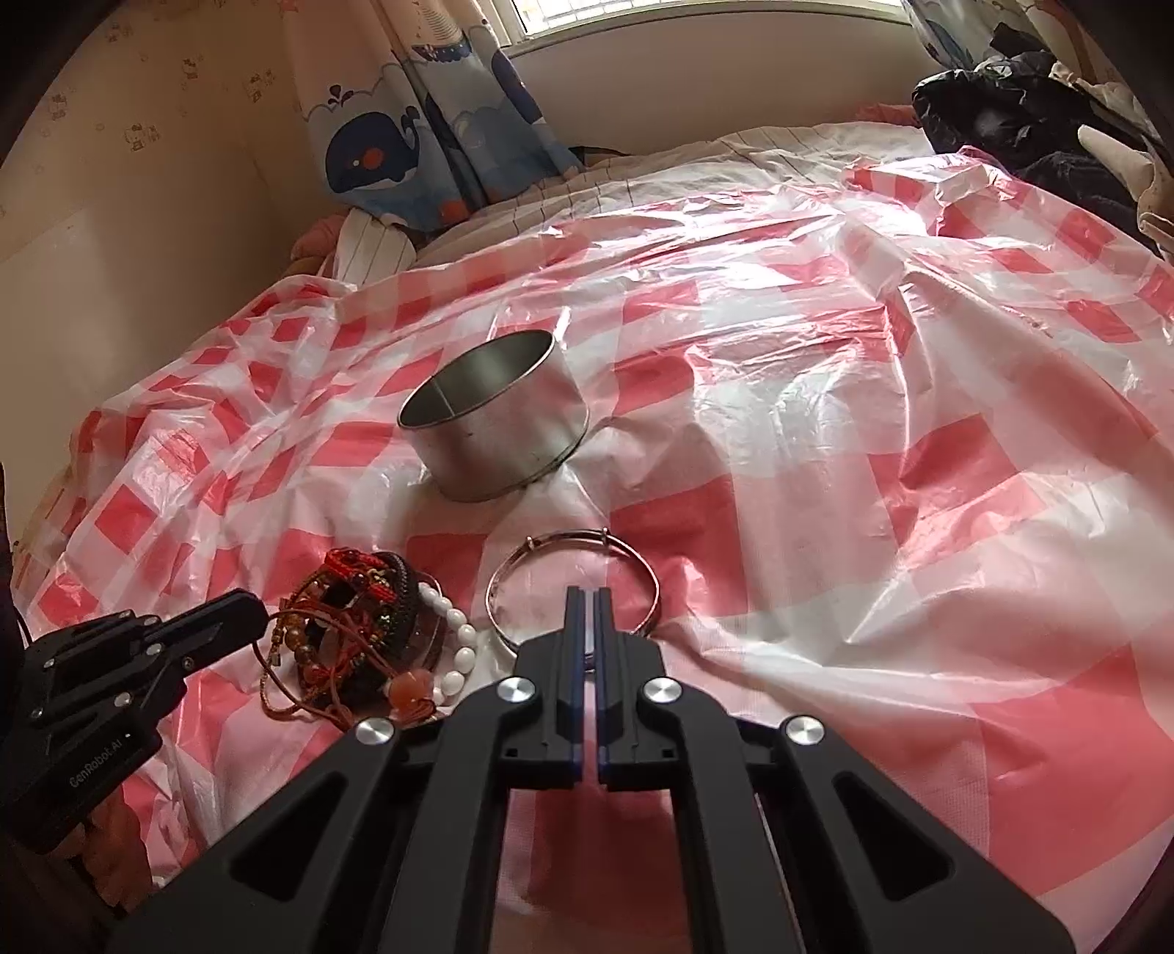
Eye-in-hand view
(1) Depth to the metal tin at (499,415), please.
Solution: Approx. 20.4 centimetres
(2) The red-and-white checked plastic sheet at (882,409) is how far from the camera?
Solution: Approx. 15.8 centimetres
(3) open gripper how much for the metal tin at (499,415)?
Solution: Approx. 8.9 centimetres
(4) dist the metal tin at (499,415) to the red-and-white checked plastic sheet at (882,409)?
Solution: Approx. 17.0 centimetres
